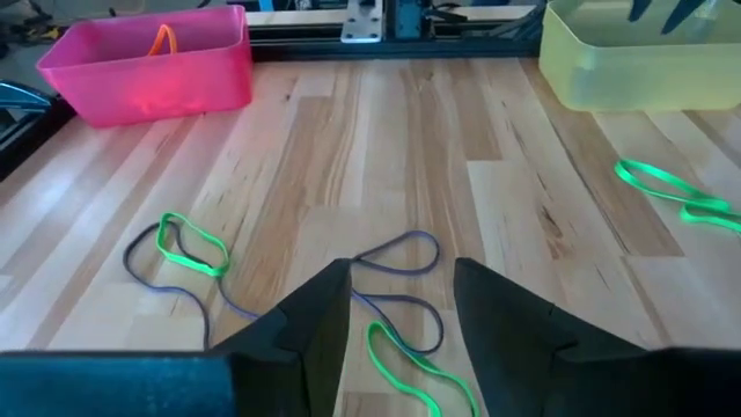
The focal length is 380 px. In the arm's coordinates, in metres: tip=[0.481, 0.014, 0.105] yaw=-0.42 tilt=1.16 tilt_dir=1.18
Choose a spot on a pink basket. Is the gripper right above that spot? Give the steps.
Pink basket: at (124, 87)
Going straight down, the gripper lands at: (406, 414)
Error right in the picture: about -0.252 m
Error up in the picture: about 0.270 m
Picture right, in the arm's axes = (cos(yaw), sin(yaw)) = (cos(-0.42), sin(-0.42)) = (0.913, -0.408)
Picture up, in the arm's axes = (-sin(yaw), cos(yaw)) = (0.408, 0.913)
Move = error right * picture right + error up * picture up = -0.252 * (0.913, -0.408) + 0.270 * (0.408, 0.913) = (-0.120, 0.349) m
Target = tip + move = (0.481, 0.014) + (-0.120, 0.349) = (0.361, 0.363) m
Length of the move = sqrt((-0.120)^2 + 0.349^2) = 0.369 m
Lined up (within 0.02 m)? 0.369 >= 0.02, so no
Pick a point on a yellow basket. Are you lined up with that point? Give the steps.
Yellow basket: at (616, 67)
Going straight down, the gripper lands at: (406, 414)
Error right in the picture: about 0.205 m
Error up in the picture: about 0.269 m
Picture right, in the arm's axes = (cos(yaw), sin(yaw)) = (cos(-0.42), sin(-0.42)) = (0.913, -0.408)
Picture up, in the arm's axes = (-sin(yaw), cos(yaw)) = (0.408, 0.913)
Move = error right * picture right + error up * picture up = 0.205 * (0.913, -0.408) + 0.269 * (0.408, 0.913) = (0.297, 0.162) m
Target = tip + move = (0.481, 0.014) + (0.297, 0.162) = (0.778, 0.176) m
Length of the move = sqrt(0.297^2 + 0.162^2) = 0.338 m
Lined up (within 0.02 m)? 0.338 >= 0.02, so no
